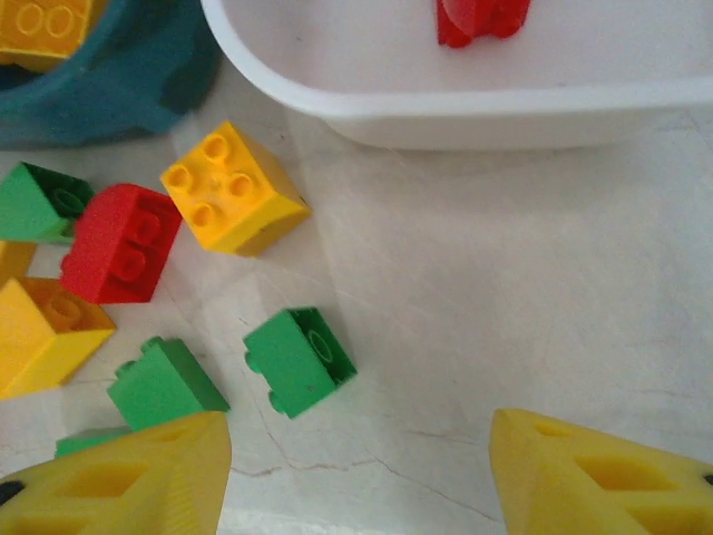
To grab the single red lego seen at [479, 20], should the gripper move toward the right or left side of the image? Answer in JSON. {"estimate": "right"}
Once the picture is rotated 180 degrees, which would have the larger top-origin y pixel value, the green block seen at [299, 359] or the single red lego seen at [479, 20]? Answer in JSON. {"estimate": "the single red lego"}
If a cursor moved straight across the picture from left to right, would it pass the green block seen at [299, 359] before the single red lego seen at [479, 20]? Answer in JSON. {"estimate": "yes"}
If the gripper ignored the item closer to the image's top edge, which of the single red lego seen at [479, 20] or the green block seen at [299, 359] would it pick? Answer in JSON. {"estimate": "the green block"}
